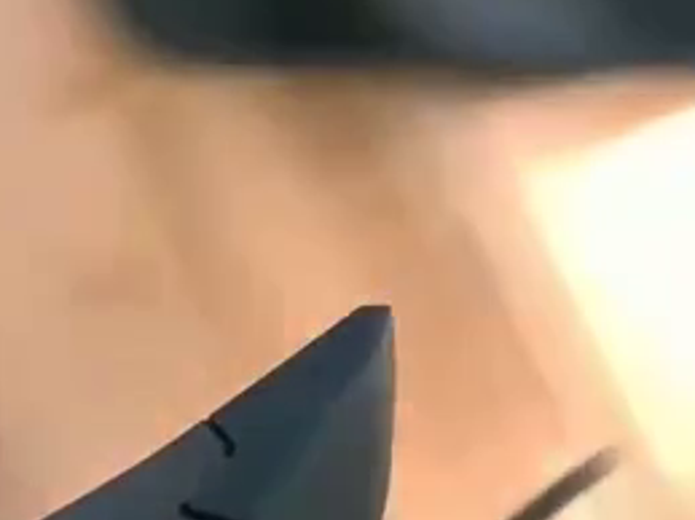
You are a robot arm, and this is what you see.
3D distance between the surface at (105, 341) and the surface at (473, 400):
160mm.
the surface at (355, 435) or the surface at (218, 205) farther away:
The surface at (218, 205).
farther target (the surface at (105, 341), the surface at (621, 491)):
The surface at (621, 491).
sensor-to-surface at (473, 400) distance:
402mm.
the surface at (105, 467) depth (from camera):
337mm.
